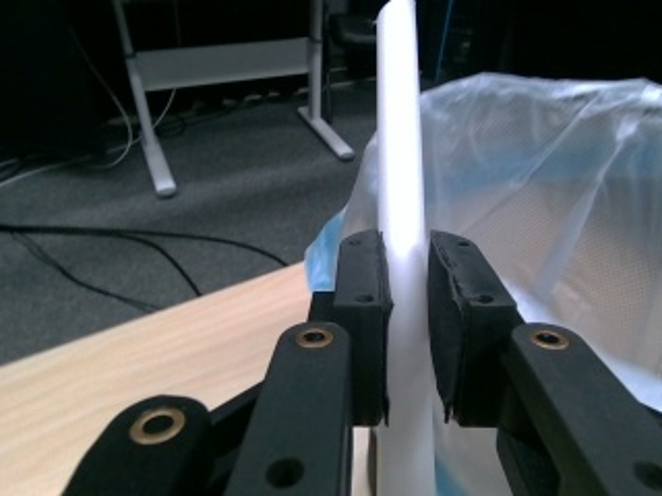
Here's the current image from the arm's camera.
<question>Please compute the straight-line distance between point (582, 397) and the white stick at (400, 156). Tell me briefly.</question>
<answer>The distance is about 77 millimetres.</answer>
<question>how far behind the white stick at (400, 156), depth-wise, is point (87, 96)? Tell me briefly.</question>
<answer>Roughly 1440 millimetres.</answer>
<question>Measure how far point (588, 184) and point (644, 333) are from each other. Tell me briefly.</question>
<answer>I'd say 113 millimetres.</answer>
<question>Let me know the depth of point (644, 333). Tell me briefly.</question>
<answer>It's 293 millimetres away.</answer>
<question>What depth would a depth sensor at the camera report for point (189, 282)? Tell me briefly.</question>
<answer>Maybe 1396 millimetres.</answer>
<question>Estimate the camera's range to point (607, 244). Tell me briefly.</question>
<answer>About 293 millimetres.</answer>
